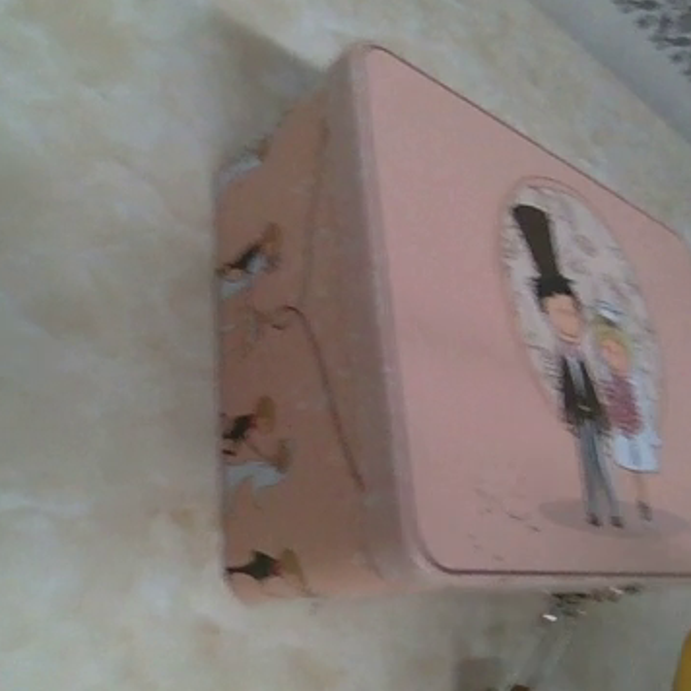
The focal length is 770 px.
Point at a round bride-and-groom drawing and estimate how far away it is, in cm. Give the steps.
Position in the image: (583, 319)
Edge pixels: (556, 186), (625, 523)
Apparent span = sqrt((625 - 556)^2 + (523 - 186)^2) = 344 px
Physical span: about 13.7 cm
Distance = focal length * physical span / apparent span = 770 * 13.7 / 344 = 30.7 cm
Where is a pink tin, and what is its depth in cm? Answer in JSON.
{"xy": [470, 377], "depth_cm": 23.4}
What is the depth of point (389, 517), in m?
0.200
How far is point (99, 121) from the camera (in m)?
0.277
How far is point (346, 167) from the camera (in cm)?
23.8
